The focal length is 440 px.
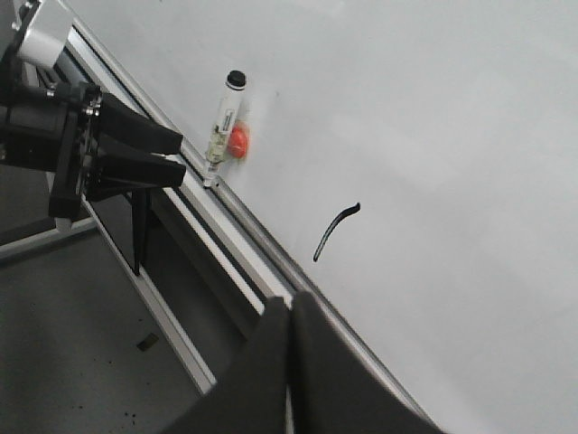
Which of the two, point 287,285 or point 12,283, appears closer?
point 287,285

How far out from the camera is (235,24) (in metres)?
0.34

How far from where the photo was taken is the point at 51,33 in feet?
0.91

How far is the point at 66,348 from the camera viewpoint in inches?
44.09

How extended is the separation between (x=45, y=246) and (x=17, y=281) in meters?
0.12

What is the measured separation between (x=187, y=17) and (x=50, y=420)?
98.5 cm

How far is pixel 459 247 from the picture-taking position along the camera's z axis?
0.25 meters

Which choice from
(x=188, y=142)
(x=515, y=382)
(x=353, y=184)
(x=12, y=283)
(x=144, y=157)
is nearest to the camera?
(x=515, y=382)

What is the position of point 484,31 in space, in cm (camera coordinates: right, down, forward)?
(8.8, -8.1, 20.5)

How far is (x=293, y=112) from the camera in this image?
323 mm

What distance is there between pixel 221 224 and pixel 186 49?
0.17m

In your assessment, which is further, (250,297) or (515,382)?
(250,297)

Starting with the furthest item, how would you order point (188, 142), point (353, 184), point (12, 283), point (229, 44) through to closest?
point (12, 283) > point (188, 142) > point (229, 44) > point (353, 184)

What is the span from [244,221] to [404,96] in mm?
220

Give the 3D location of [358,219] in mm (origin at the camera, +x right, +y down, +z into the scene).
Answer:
(46, 8, 305)

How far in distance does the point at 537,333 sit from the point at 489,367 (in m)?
0.04

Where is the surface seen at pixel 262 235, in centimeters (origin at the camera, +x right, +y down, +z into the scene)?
(-2.8, 2.6, 40.8)

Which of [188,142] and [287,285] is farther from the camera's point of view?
[188,142]

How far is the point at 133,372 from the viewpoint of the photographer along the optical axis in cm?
111.9

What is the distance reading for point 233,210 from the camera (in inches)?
17.04

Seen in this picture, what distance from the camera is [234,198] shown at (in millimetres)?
430

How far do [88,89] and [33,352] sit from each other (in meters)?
0.97

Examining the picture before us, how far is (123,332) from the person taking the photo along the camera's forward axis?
1.19m
